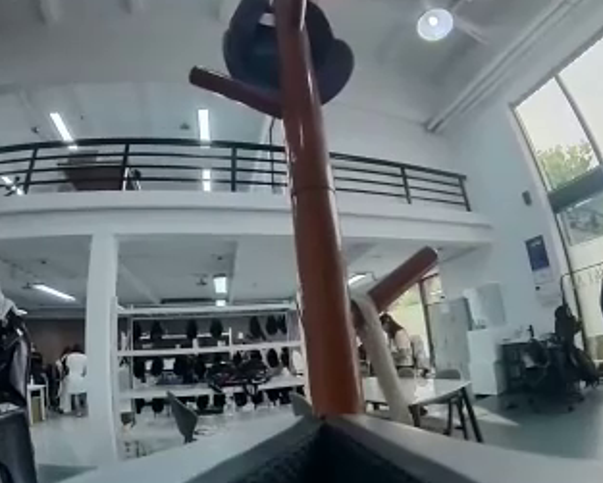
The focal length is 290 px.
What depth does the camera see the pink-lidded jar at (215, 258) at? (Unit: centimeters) not in the image
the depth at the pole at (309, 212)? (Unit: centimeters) 21 centimetres
